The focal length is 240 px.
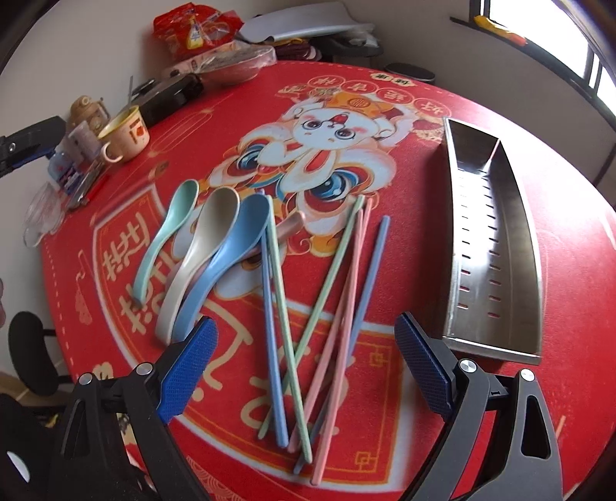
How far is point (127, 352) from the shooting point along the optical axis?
173 mm

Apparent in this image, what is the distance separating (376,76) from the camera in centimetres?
39.3

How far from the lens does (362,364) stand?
0.503ft

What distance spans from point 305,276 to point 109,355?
22.5 cm

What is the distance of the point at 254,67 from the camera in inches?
15.54

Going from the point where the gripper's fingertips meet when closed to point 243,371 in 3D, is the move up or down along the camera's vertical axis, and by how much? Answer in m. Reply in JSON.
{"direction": "down", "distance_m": 0.049}

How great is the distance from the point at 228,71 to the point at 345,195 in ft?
1.379

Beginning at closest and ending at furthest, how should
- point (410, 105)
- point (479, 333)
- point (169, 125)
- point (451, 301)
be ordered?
point (451, 301) → point (479, 333) → point (410, 105) → point (169, 125)

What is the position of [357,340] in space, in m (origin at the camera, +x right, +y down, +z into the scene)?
(0.039, 0.061, 0.162)

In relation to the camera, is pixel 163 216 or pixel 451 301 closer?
pixel 451 301

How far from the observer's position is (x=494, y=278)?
165 mm

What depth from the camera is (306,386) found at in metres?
0.150

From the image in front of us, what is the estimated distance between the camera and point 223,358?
0.166 metres

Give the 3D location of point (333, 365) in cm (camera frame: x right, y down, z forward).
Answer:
(2.1, 7.6, 15.3)

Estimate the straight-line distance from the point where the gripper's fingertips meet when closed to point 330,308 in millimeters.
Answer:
51

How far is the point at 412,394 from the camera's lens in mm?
136

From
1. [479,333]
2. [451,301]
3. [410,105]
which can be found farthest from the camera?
[410,105]

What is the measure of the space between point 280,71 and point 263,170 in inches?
15.76

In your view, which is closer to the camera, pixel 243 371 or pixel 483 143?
pixel 243 371

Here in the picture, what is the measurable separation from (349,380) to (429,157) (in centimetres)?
26.2

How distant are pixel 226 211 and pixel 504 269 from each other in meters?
0.263

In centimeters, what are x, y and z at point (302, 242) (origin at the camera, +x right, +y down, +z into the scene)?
(-0.1, -1.2, 20.7)

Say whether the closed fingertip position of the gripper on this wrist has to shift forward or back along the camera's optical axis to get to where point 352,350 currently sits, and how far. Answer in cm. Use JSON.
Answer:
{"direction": "forward", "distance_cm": 2.9}

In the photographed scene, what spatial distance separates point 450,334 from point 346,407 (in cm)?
8.5

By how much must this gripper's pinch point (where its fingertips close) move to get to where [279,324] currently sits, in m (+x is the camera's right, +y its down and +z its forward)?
(-0.019, 0.015, 0.045)

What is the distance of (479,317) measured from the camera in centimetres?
15.3

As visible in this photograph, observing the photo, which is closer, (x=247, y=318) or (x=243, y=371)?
(x=243, y=371)
